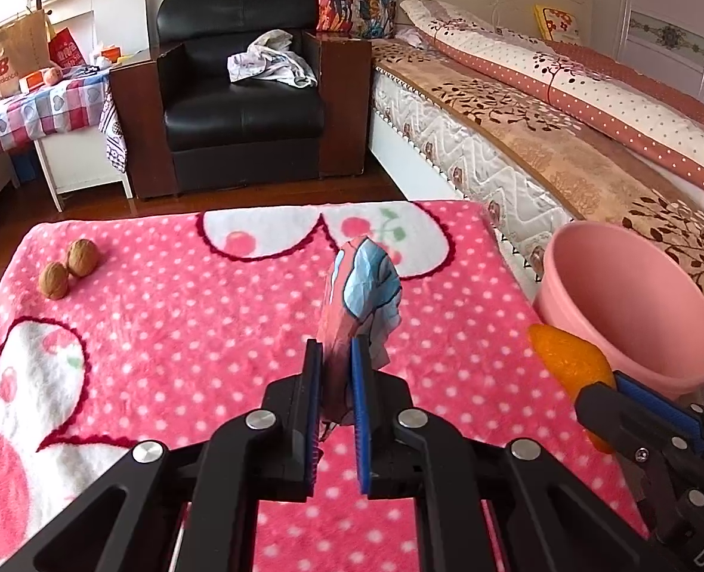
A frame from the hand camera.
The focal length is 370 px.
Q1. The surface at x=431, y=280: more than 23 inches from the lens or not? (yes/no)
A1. No

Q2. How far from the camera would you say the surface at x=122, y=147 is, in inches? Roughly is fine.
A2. 40 inches

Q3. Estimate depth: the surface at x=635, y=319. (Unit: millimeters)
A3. 365 millimeters

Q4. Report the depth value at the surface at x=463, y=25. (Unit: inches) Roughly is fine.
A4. 43 inches

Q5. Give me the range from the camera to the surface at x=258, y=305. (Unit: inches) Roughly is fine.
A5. 11 inches

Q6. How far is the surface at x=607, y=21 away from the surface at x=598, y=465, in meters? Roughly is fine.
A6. 3.04 meters

